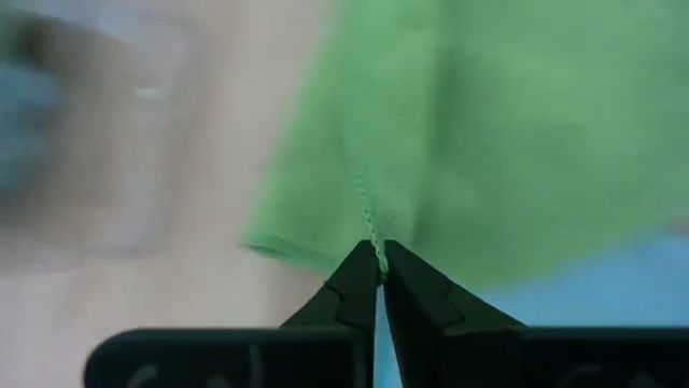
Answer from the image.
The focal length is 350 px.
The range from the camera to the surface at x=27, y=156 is 21 centimetres.
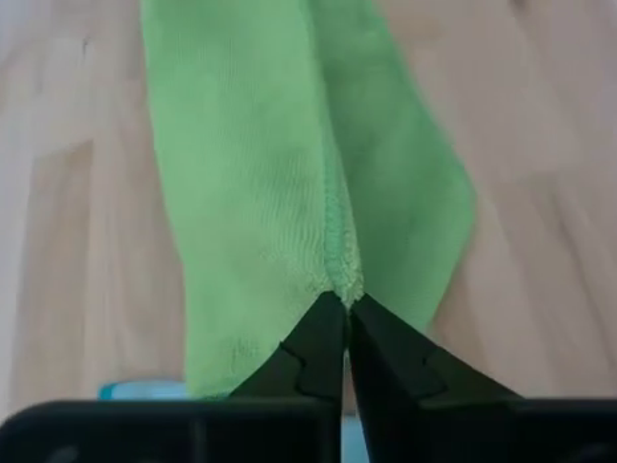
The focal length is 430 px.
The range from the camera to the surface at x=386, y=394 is 7 centimetres.
